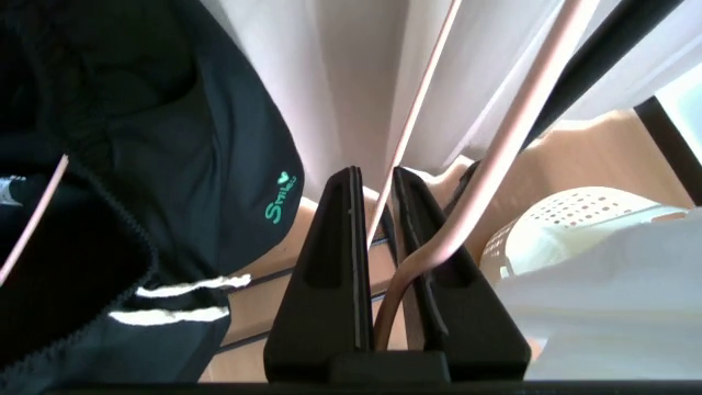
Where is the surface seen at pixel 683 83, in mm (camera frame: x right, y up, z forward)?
(1081, 361, 1149)

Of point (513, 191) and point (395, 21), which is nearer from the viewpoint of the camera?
point (395, 21)

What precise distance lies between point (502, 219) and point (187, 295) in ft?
3.739

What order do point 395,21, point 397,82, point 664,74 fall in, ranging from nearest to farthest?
point 395,21 < point 397,82 < point 664,74

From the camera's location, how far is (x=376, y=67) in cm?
58.4

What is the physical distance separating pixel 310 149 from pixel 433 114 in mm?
324

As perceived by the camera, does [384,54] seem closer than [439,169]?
Yes

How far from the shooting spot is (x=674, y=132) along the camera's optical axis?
1226mm

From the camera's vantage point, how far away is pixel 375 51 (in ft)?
1.788

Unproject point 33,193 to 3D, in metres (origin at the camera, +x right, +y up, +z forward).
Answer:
(-0.188, 0.002, 0.214)

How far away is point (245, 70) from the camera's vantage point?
402mm

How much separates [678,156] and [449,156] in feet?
2.765

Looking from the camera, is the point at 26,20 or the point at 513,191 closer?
the point at 26,20

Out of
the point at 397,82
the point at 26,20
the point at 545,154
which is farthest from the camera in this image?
the point at 545,154

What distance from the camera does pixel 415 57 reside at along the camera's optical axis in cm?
55.9

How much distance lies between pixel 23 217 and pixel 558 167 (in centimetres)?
143.8

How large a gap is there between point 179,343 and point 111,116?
0.193 metres

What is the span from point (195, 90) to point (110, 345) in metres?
0.204

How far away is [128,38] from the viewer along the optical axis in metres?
0.246

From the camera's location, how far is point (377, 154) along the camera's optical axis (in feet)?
3.029

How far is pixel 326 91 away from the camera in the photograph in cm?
66.4

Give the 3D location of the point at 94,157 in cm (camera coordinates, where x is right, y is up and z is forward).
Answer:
(-16.2, 2.5, 23.0)

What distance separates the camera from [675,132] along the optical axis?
4.009 ft
